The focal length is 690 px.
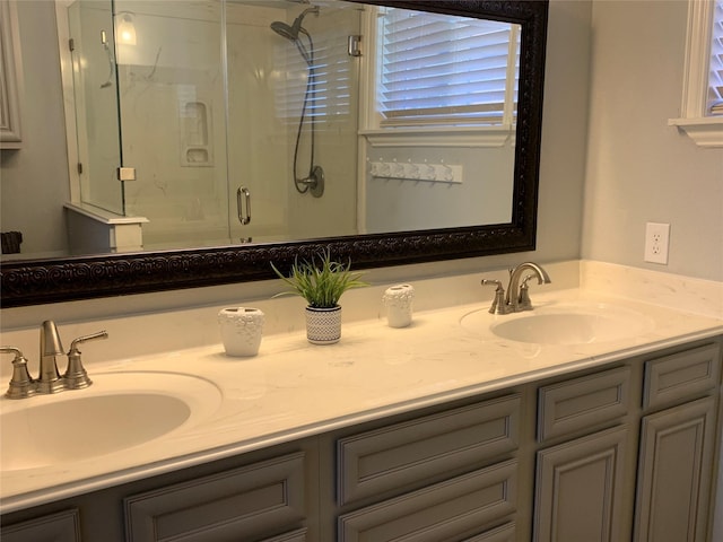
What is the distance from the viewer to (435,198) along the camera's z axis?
6.23ft

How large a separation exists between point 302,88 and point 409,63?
0.35m

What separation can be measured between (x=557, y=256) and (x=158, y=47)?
1.36 m

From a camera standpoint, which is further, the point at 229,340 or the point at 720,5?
the point at 720,5

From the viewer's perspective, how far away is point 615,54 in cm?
208

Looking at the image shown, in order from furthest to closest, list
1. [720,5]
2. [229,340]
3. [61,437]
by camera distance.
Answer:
[720,5]
[229,340]
[61,437]

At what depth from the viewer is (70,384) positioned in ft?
4.25

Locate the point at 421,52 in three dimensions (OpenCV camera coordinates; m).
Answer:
(0.16, -0.58, 1.83)

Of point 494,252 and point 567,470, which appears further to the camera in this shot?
point 494,252

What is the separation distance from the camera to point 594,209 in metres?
2.19

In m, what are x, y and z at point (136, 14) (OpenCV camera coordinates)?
(-0.46, -0.52, 1.41)

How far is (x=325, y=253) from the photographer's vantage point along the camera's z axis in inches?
67.3

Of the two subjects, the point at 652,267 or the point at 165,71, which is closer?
the point at 165,71

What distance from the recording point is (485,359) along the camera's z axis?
1.50 metres

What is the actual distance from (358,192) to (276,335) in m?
0.42

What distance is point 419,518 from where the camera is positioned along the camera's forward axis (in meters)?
1.34

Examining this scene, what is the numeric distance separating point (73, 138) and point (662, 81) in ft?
5.12

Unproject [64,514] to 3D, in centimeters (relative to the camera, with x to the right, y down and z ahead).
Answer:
(-42, 34, 97)

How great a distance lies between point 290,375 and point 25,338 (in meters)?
0.52

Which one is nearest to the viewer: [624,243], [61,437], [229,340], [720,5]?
[61,437]

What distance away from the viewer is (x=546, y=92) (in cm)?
207

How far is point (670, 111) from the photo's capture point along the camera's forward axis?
1941mm

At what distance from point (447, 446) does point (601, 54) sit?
1386 millimetres
